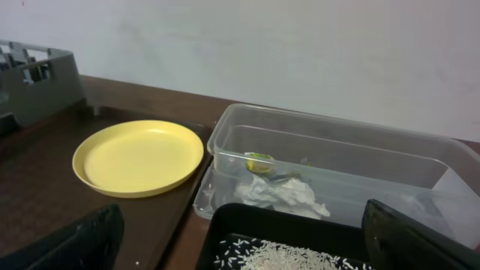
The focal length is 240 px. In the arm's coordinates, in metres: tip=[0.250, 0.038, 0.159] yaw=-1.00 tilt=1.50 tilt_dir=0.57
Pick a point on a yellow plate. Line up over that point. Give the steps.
Yellow plate: at (139, 157)
Where the gripper would land: below the image
Gap right in the image ≈ -0.147 m
Gap up in the image ≈ 0.250 m
Image right, in the arm's axes = (cos(yaw), sin(yaw)) = (cos(-1.00), sin(-1.00)) = (0.540, -0.841)
Image up, in the arm's axes = (-sin(yaw), cos(yaw)) = (0.841, 0.540)
Move = gap right × image right + gap up × image up = -0.147 × (0.540, -0.841) + 0.250 × (0.841, 0.540) = (0.131, 0.259) m
Target = tip + move = (0.250, 0.038) + (0.131, 0.259) = (0.381, 0.297) m
Length of the move = √(0.131² + 0.259²) = 0.290 m
Already lined up (within 0.02 m)? 0.290 ≥ 0.02, so no
